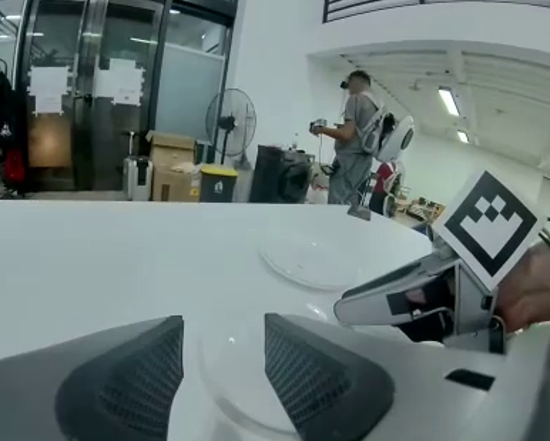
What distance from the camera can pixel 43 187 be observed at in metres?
1.603

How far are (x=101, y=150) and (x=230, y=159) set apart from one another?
64.48 inches

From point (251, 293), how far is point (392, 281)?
0.154 metres

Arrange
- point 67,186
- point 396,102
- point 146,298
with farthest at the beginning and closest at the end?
point 396,102, point 67,186, point 146,298

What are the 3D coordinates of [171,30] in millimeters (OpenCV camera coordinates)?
(-1125, -2337, 1871)

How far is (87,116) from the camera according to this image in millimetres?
1673

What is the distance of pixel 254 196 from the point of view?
2.876m

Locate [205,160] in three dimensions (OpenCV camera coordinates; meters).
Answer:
(-0.965, -0.862, 2.885)

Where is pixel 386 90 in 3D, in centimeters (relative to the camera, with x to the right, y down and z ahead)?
(253.1, -271.1, 416.3)

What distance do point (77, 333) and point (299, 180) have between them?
9.085ft

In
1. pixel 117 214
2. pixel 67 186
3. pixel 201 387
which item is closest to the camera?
pixel 201 387

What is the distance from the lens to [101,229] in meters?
0.278

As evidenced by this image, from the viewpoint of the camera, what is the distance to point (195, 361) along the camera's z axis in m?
0.155

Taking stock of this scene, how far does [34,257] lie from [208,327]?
0.810ft

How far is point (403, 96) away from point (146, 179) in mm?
5235

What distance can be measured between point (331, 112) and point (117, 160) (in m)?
3.441

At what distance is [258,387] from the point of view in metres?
0.152

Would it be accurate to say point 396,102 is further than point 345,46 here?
Yes

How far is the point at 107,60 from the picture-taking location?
5.129 feet

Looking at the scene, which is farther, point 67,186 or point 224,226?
point 67,186

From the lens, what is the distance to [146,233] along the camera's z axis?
30.9cm

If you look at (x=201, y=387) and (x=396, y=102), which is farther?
(x=396, y=102)

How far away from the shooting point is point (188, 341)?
0.170 meters
